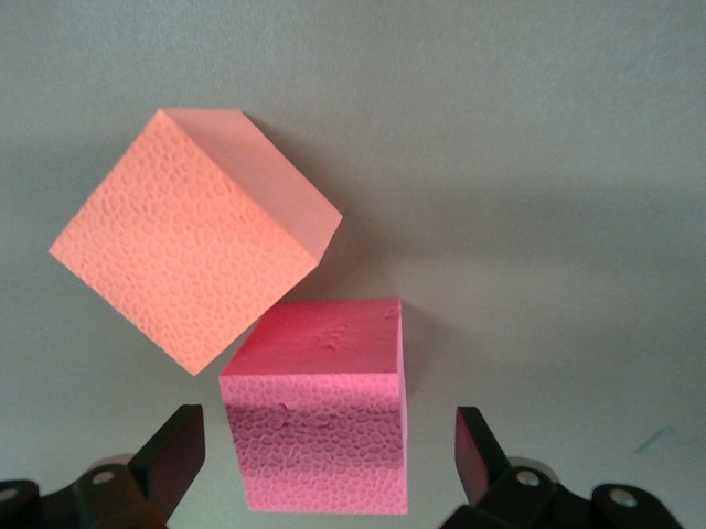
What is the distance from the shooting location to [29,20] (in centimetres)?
16.6

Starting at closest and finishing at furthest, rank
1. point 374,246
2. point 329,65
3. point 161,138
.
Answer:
point 161,138
point 329,65
point 374,246

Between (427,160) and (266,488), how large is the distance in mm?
136

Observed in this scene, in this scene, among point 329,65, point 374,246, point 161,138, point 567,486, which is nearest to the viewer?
point 161,138

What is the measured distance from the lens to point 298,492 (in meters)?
0.147

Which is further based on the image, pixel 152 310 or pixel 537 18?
pixel 537 18

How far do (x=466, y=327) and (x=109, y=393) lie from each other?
0.186 metres

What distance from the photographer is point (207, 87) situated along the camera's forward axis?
168 mm

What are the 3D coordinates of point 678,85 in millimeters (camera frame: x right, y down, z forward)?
(116, -66, 153)

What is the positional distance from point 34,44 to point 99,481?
0.169 meters

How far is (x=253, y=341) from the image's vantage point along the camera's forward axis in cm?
15.7

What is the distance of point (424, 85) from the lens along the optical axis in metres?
0.161

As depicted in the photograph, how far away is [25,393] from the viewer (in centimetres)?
22.9

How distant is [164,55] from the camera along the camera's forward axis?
0.166 metres

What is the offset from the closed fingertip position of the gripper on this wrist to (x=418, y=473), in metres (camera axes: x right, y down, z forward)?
(0.043, 0.044, 0.058)

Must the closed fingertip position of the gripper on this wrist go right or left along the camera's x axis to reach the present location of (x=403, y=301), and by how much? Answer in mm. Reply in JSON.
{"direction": "right", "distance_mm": 31}

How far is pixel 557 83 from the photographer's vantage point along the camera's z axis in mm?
156

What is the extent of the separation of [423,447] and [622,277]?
0.405 feet

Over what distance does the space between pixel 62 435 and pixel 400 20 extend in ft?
0.887

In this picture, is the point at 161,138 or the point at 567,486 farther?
the point at 567,486

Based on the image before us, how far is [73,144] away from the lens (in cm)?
18.1

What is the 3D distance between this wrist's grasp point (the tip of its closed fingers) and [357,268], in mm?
68

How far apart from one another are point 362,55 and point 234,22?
50 mm

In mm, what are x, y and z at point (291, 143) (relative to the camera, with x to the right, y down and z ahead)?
(-26, -51, 172)

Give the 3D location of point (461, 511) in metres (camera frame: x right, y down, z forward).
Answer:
(0.021, 0.049, 0.085)

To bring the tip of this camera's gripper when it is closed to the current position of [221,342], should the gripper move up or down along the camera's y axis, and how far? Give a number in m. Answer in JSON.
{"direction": "up", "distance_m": 0.040}

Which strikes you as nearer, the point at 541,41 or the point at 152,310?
the point at 152,310
